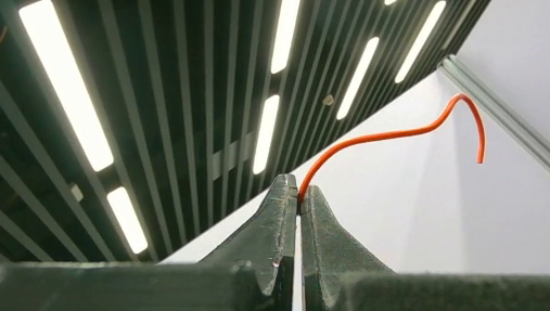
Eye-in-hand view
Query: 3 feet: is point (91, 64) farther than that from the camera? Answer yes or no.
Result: yes
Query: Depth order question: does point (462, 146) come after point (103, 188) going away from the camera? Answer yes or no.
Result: no
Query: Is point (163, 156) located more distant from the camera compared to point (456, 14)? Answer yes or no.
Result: no
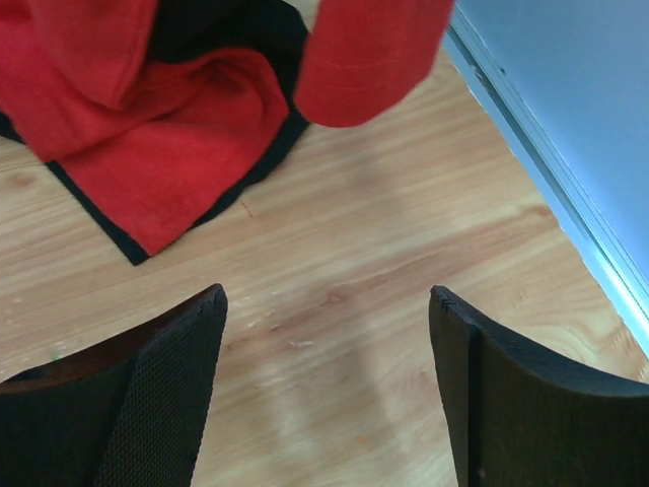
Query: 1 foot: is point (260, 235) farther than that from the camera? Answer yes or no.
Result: no
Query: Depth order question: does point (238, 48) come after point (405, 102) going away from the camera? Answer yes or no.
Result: no
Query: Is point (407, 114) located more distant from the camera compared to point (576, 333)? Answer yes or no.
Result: yes
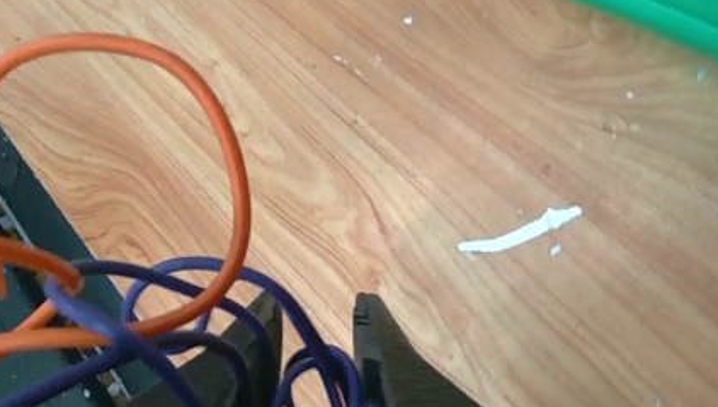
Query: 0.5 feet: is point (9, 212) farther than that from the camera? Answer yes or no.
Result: yes
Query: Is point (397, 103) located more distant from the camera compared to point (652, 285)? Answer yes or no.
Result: yes
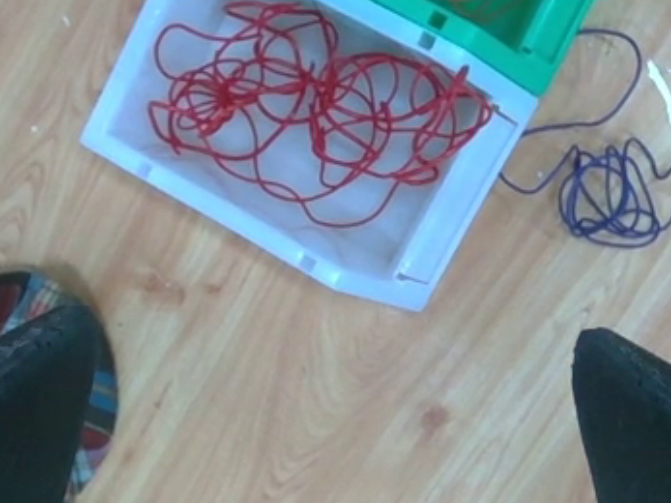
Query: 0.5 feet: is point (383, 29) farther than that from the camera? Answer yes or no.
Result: yes
